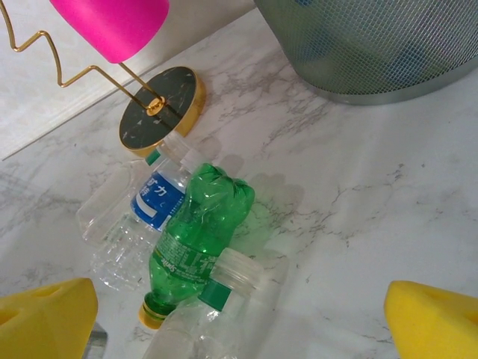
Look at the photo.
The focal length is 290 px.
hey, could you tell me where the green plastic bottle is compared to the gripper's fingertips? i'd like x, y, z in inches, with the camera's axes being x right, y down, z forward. -1.4, 0.4, 6.2
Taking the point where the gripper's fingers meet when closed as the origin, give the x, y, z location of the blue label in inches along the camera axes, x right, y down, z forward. -3.1, -0.7, 7.6
